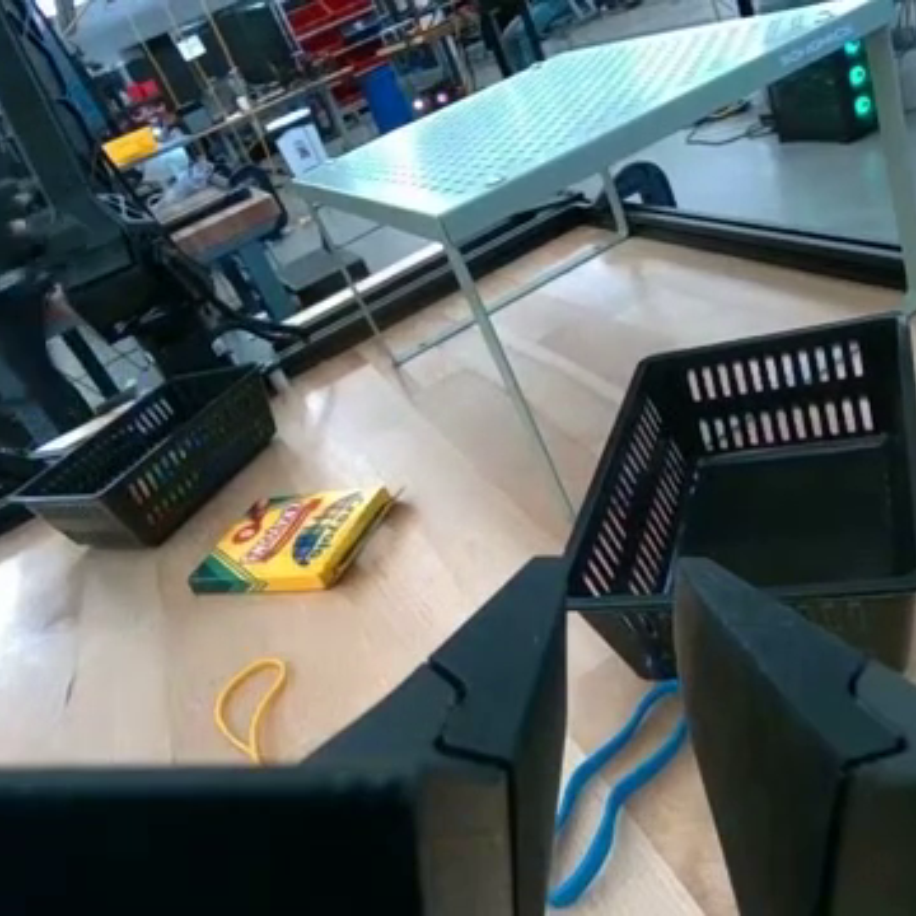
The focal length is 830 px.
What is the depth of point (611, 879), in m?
0.23
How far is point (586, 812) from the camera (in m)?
0.25
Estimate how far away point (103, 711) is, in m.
0.40
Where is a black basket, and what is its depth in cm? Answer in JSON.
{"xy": [133, 482], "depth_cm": 51.1}
